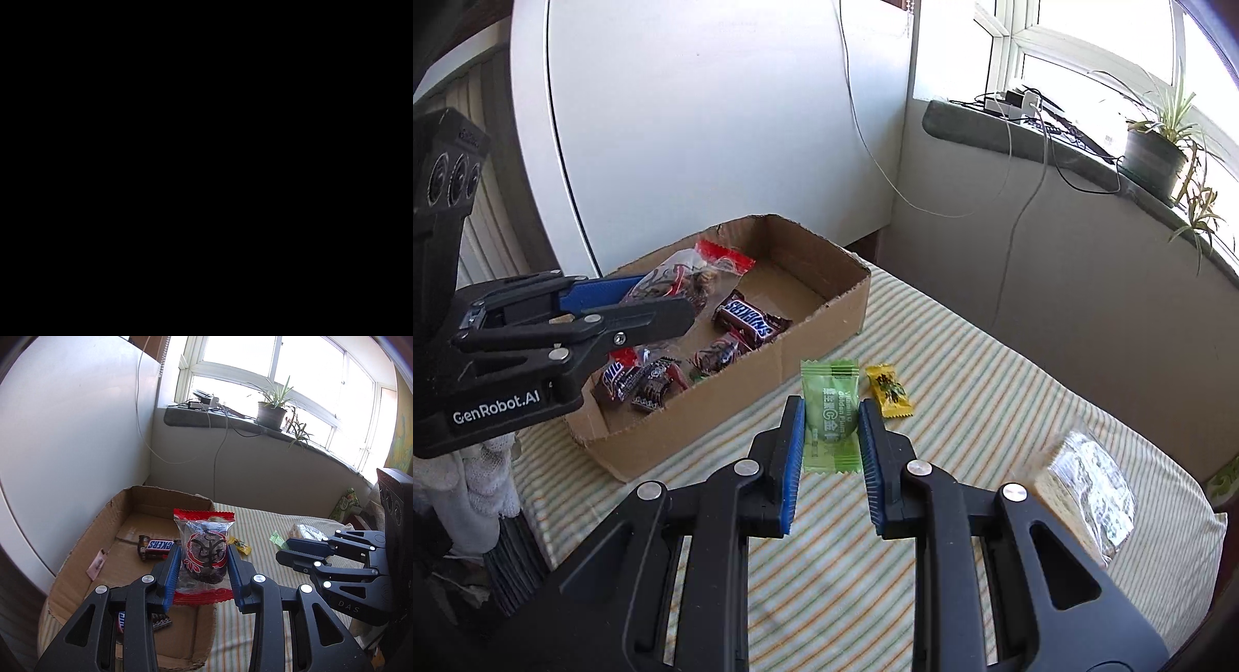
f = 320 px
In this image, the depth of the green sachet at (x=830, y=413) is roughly 12 centimetres.
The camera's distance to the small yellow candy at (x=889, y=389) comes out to 24 centimetres.
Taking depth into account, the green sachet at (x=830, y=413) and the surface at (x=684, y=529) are 7 centimetres apart.
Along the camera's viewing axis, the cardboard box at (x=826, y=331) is 25 centimetres out.
